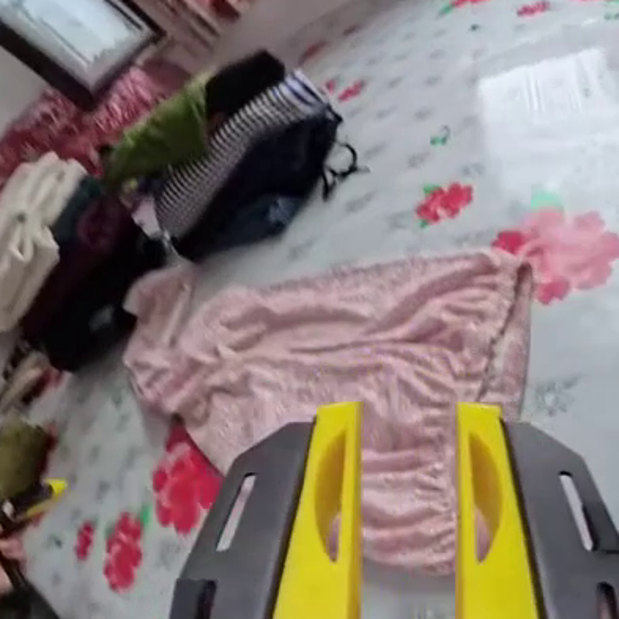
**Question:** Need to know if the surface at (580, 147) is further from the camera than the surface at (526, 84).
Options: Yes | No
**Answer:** No

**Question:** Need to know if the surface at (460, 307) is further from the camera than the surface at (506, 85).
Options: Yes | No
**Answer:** No

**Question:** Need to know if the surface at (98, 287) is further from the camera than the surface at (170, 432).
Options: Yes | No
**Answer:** Yes

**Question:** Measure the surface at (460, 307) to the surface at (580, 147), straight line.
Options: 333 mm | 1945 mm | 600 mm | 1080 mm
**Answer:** 333 mm

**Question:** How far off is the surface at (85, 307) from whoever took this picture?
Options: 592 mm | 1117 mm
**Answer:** 1117 mm

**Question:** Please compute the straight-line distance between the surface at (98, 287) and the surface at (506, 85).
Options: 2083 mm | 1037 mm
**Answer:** 1037 mm

